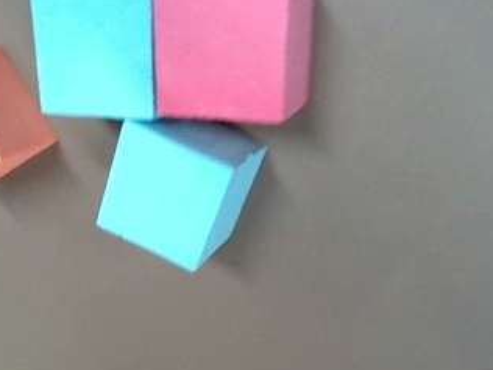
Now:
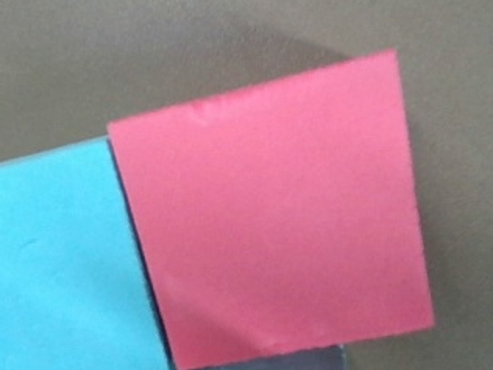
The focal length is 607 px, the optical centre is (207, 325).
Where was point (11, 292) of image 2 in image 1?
[87, 49]
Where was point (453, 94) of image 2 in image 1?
[360, 10]
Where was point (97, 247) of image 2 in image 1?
[133, 36]
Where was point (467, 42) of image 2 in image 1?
out of view
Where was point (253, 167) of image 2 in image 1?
[214, 13]
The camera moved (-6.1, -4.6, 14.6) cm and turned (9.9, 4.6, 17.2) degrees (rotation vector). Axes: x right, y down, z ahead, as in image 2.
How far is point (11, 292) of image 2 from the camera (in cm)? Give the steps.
Match in image 1: (87, 49)
Lens distortion: small
Without the rotation = (87, 49) rotated by (-9.9, -4.6, -17.2) degrees = (-15, 213)
Shift in y = 213 - 292 = -79 px
Pixels from centre = 213 - 325 = -112 px
Depth = (focal length · move down - pixels from centre · move ahead) / shift = (607 · (-4.6) - (-112) · 14.6) / (-79) = (-2792.2 - (-1635.2)) / (-79) = -1157 / (-79) = 14.6 cm
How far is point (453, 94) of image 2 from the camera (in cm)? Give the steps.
Match in image 1: (360, 10)
Lens distortion: small
Without the rotation = (360, 10) rotated by (-9.9, -4.6, -17.2) degrees = (224, 114)
Shift in x = 224 - 453 = -229 px
Pixels from centre = 224 - 207 = 17 px
Depth = (focal length · move right - pixels from centre · move ahead) / shift = (607 · (-6.1) - 17 · 14.6) / (-229) = (-3702.7 - 248.2) / (-229) = -3950.9 / (-229) = 17.3 cm
